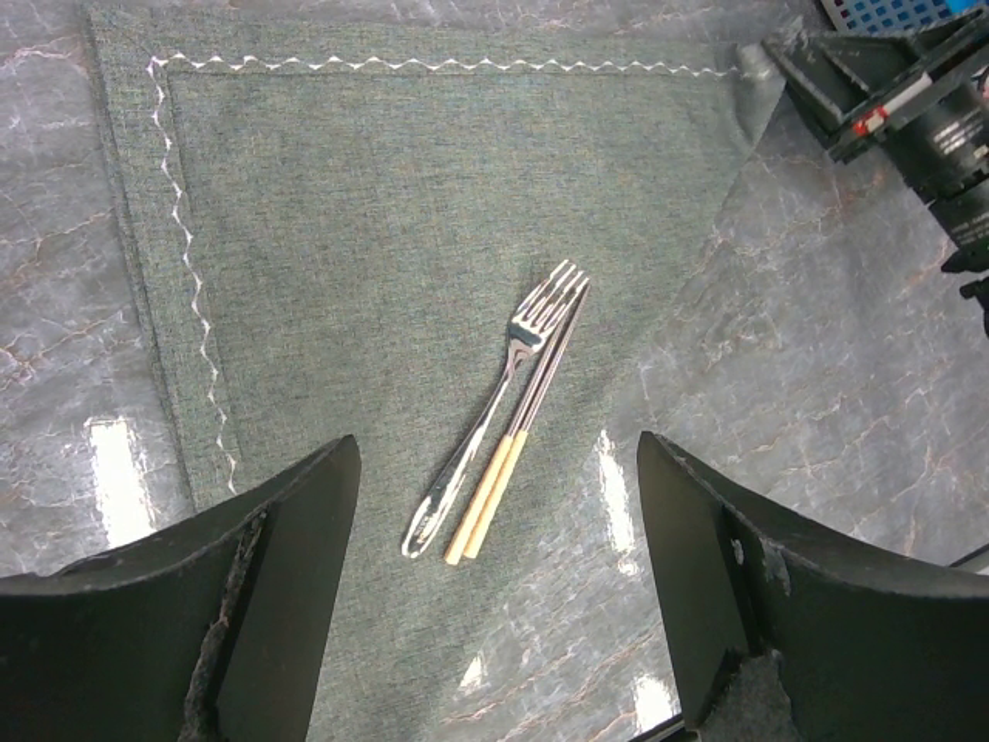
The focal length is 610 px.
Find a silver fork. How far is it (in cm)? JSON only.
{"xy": [544, 308], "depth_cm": 38.0}
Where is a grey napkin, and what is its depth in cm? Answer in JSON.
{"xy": [345, 197], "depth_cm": 32.6}
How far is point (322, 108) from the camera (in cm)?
32.1
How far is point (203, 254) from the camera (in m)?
0.29
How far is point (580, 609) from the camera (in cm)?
39.0
